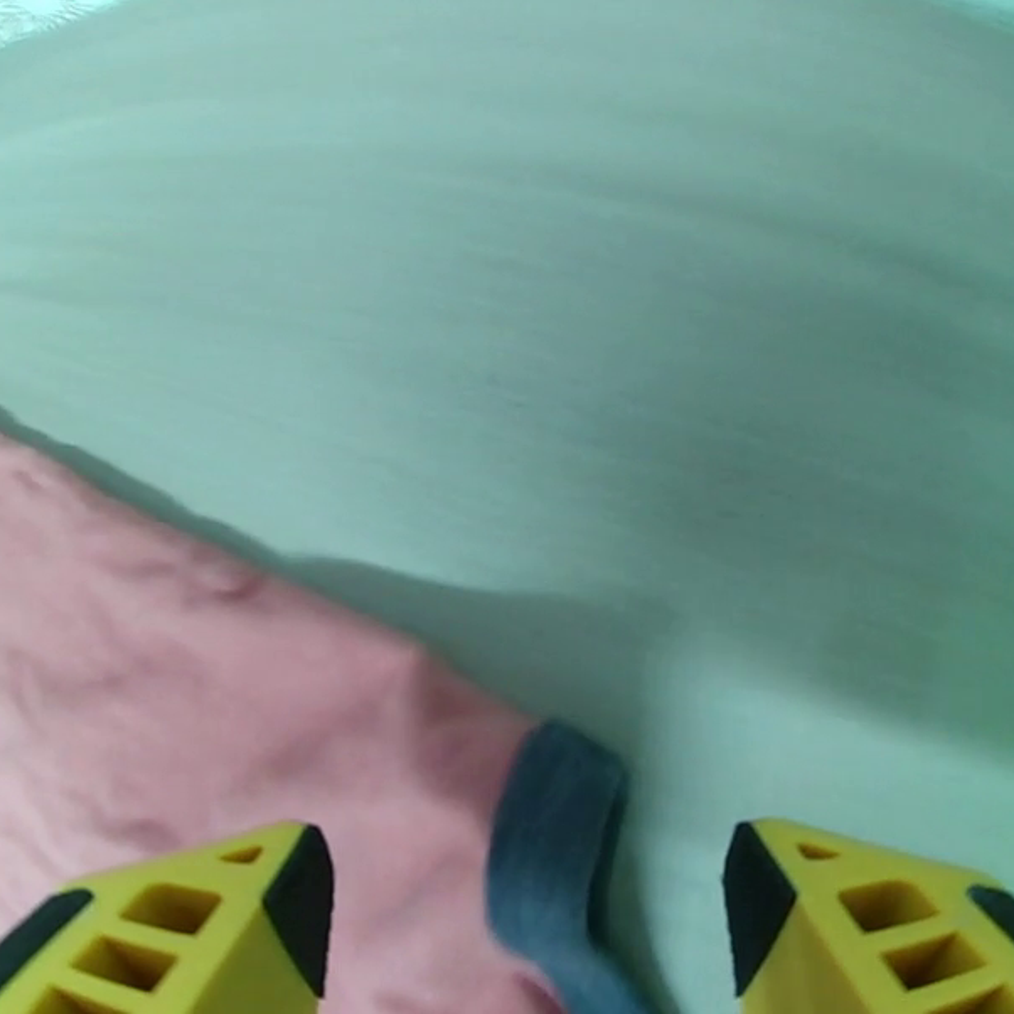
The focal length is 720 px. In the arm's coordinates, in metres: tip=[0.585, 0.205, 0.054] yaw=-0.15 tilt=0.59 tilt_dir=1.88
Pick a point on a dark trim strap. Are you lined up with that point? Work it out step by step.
Dark trim strap: pixel (553, 824)
Spot straight below the gripper: (605, 788)
Gap right in the image ≈ -0.009 m
Gap up in the image ≈ -0.007 m
Image right, in the arm's axes = (cos(yaw), sin(yaw)) = (cos(-0.15), sin(-0.15)) = (0.989, -0.149)
Image up, in the arm's axes = (-sin(yaw), cos(yaw)) = (0.149, 0.989)
Move = gap right × image right + gap up × image up = -0.009 × (0.989, -0.149) + (-0.007) × (0.149, 0.989) = (-0.010, -0.006) m
Target = tip + move = (0.585, 0.205) + (-0.010, -0.006) = (0.575, 0.199) m
Distance to move = √((-0.010)² + (-0.006)²) = 0.012 m
Lined up (within 0.02 m)? 0.012 < 0.02, so yes
